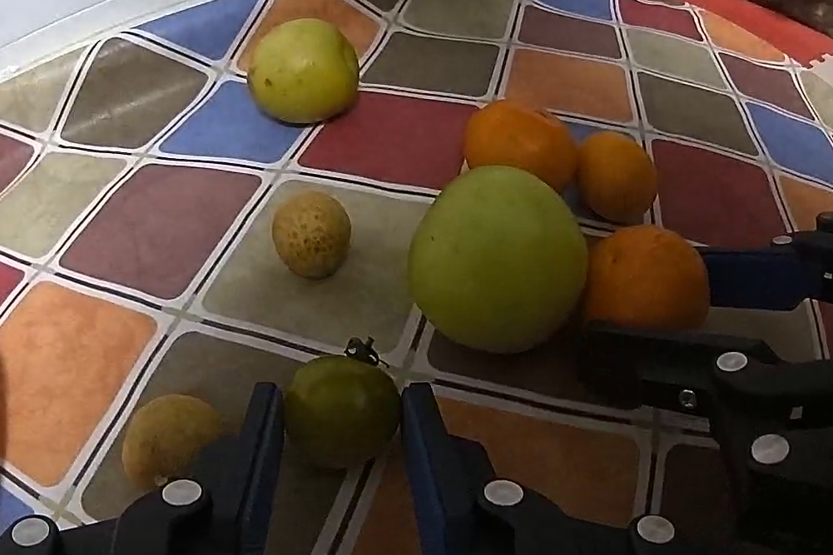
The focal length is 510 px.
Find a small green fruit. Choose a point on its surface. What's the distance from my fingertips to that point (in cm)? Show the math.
Where the fingertips would meet: at (340, 401), depth ≈ 13.1 cm
Small green fruit: at (342, 419), depth ≈ 11.2 cm
Forward = object depth - fingertip depth = 11.2 - 13.1 = -1.9 cm
Right of the fingertips ≈ 0.0 cm
Down from the fingertips ≈ -0.1 cm
Straight-line distance = √(forward² + right² + down²) = √((-1.9)² + 0.0² + (-0.1)²) = 1.9 cm
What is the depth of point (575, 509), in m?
0.109
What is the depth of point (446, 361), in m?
0.142
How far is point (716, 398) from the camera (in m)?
0.078
